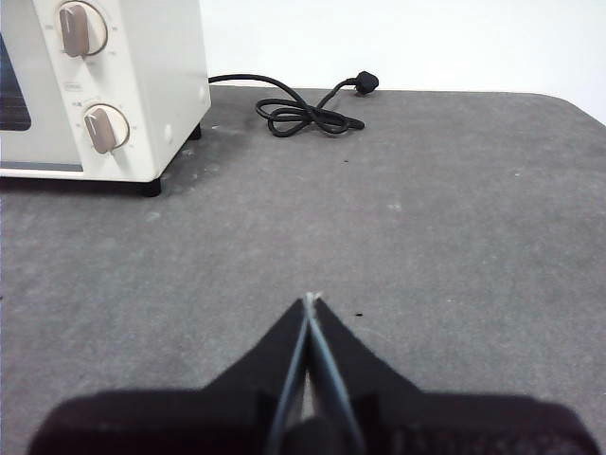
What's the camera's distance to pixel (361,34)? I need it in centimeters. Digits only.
66.7
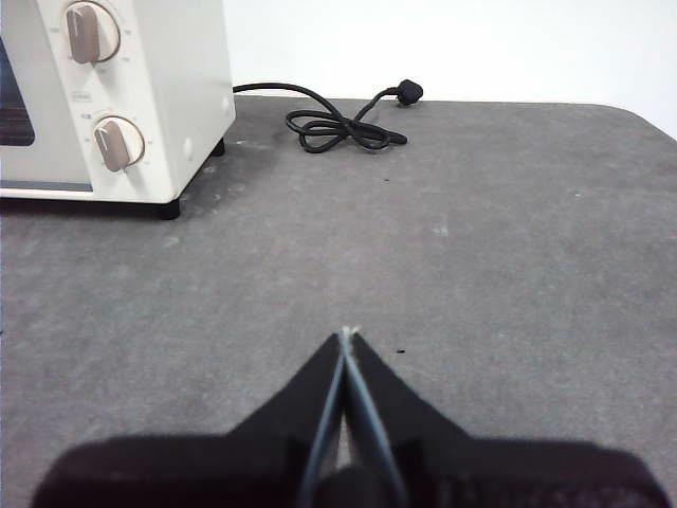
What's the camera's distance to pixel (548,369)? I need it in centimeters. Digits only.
28.1
